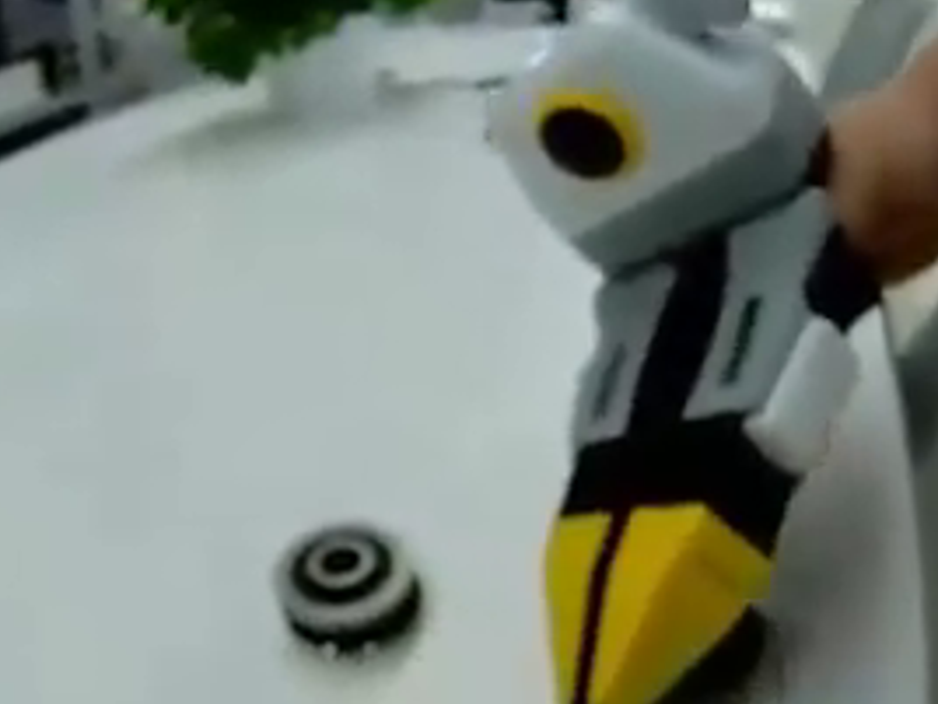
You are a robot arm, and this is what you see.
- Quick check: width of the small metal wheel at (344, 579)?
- approximately 38 mm
